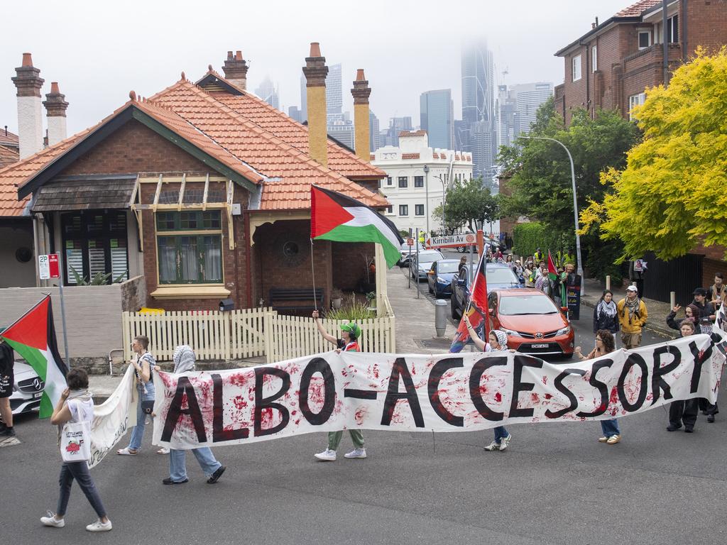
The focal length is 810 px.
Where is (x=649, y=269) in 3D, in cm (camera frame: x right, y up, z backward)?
(988, 11, -2800)

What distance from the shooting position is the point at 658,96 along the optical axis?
835 inches

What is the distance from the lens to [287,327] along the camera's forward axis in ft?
50.3

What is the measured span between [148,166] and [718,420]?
12.0 metres

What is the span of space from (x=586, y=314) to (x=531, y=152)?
10644 millimetres

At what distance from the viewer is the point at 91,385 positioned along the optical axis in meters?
14.6

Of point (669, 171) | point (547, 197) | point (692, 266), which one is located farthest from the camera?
point (547, 197)

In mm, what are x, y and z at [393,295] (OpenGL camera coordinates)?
(1166, -892, -31359)

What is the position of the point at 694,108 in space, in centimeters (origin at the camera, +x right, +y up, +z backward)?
(763, 377, -1870)

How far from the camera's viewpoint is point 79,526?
7898 millimetres

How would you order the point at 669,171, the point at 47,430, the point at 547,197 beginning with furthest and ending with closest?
the point at 547,197, the point at 669,171, the point at 47,430

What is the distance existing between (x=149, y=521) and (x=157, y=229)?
1014 centimetres

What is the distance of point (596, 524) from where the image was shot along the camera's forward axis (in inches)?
299

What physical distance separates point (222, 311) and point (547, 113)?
4502 cm

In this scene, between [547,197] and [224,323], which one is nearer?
[224,323]

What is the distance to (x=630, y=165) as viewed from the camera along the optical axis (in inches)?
856

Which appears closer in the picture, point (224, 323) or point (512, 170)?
point (224, 323)

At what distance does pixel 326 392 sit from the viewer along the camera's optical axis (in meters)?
9.77

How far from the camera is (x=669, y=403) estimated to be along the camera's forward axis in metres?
10.9

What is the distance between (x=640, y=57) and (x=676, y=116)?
19591mm

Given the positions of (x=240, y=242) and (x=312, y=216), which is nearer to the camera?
(x=312, y=216)

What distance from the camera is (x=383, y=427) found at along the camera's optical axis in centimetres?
988

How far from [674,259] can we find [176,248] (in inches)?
639
